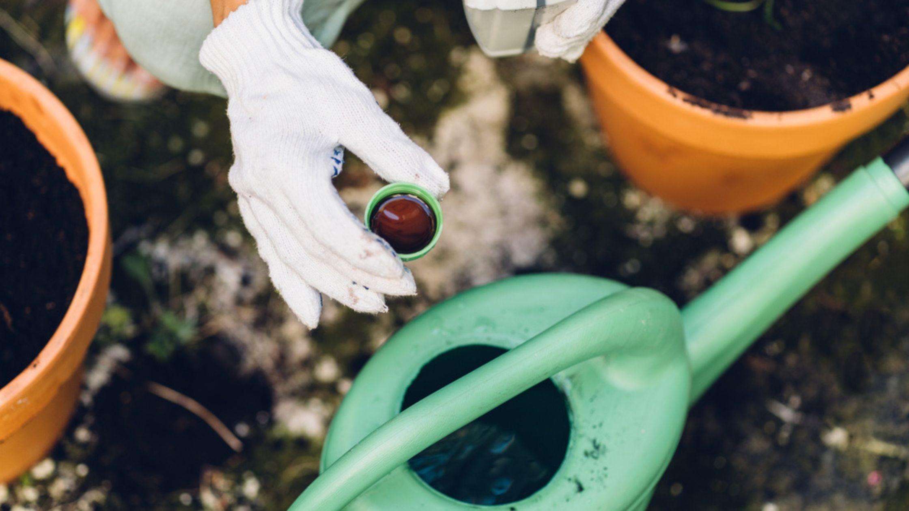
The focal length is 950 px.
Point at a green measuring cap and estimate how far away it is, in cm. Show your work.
Pixel: (420, 197)
Opposite edges: (381, 188), (438, 240)
Span in pixels = √((438 - 381)² + (240 - 188)²) = 77 px
Physical span ≈ 3.6 cm
Depth = focal length × physical span / span in pixels = 950 × 3.6 / 77 = 44.4 cm
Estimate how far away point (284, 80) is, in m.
0.450
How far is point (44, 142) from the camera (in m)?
0.553
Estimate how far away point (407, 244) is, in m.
0.447
